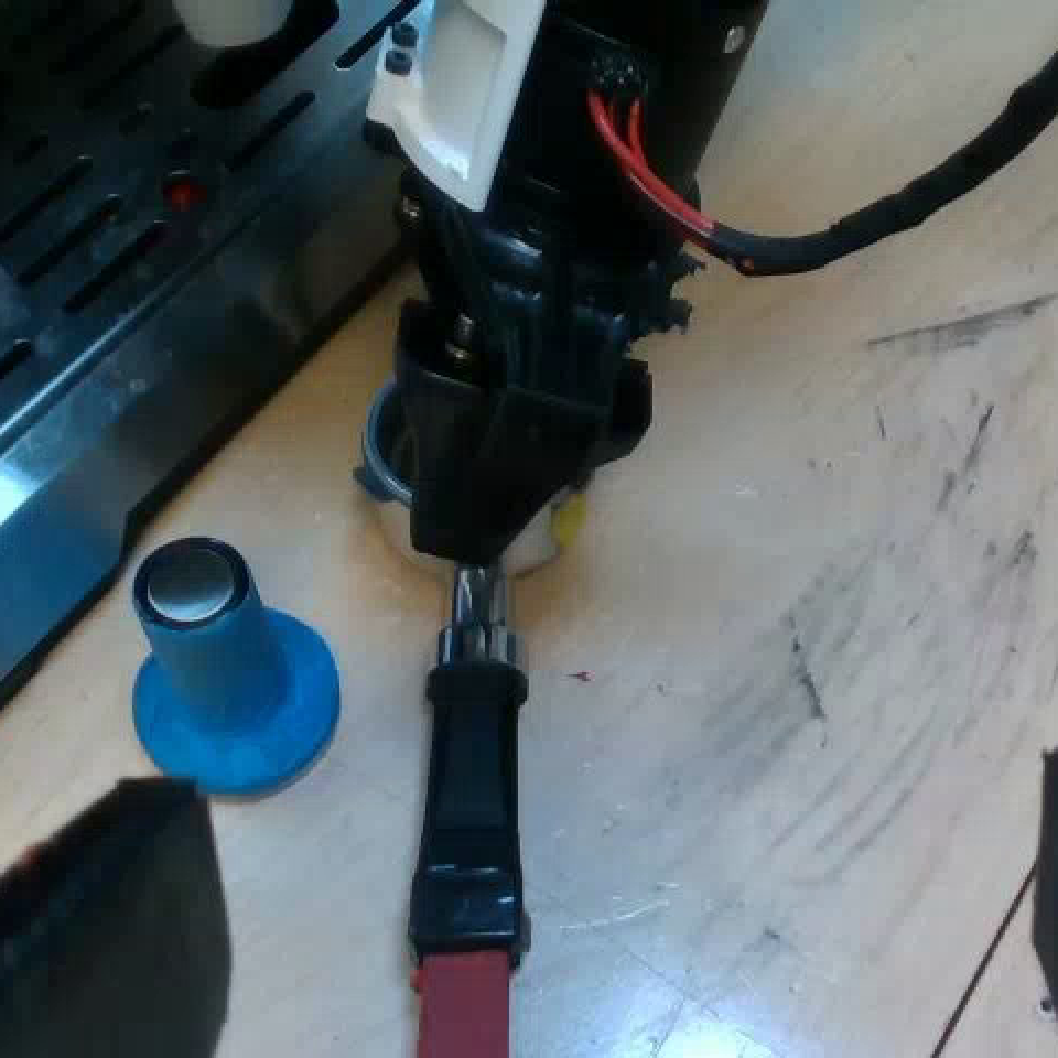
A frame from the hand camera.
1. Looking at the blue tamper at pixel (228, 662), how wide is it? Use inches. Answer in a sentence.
The width of the blue tamper at pixel (228, 662) is 2 inches.
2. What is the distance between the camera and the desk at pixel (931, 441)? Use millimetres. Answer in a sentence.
From the viewpoint of this photo, the desk at pixel (931, 441) is 404 millimetres away.
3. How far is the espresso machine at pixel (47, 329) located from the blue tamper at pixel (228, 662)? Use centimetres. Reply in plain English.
Straight-line distance, the espresso machine at pixel (47, 329) to the blue tamper at pixel (228, 662): 10 centimetres.
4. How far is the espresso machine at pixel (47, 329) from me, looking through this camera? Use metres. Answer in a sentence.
Relative to the camera, the espresso machine at pixel (47, 329) sits at a depth of 0.33 metres.
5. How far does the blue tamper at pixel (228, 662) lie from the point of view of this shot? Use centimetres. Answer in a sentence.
From where the picture was taken, the blue tamper at pixel (228, 662) is about 30 centimetres away.
